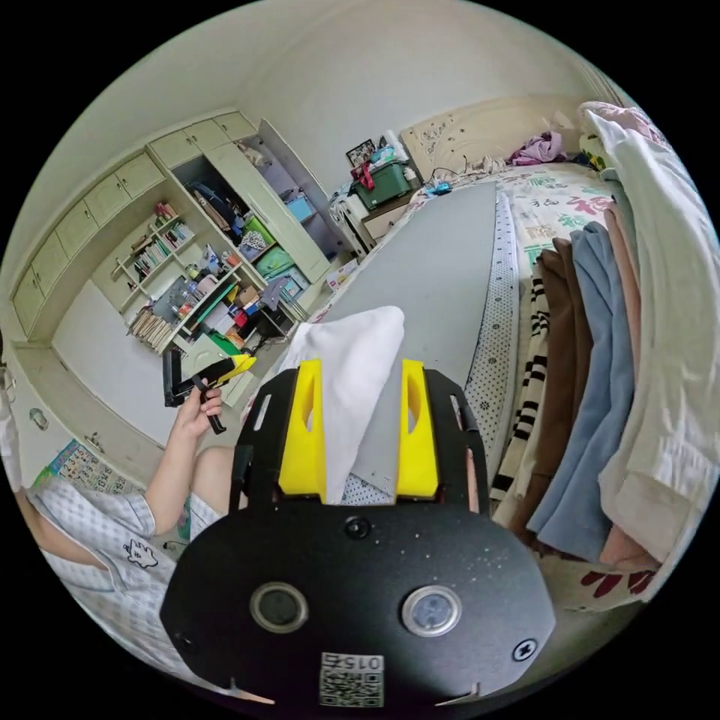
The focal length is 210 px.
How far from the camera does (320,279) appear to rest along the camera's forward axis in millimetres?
2747

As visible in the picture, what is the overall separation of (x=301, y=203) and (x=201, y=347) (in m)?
2.260

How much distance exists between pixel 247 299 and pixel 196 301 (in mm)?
611

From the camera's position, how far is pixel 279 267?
236.8 centimetres

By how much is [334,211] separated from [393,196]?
2.148 feet

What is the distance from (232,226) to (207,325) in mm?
1195

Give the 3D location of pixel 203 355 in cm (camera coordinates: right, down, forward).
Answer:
(-165.8, -13.2, 189.1)

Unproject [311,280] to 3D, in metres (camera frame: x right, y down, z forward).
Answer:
(-0.639, -1.161, 2.658)

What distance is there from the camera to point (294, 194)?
2275mm

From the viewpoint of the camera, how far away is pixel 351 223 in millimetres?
1995

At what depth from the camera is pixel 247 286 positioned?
2234mm

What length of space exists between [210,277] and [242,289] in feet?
1.555

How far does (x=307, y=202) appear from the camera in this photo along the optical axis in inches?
93.00

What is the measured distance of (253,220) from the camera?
1.970 meters

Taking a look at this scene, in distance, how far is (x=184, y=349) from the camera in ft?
5.753

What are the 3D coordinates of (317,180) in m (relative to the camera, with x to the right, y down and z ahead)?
(-0.546, -2.452, 2.102)

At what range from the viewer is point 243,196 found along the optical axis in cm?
179.0

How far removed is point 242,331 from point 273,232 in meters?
1.309
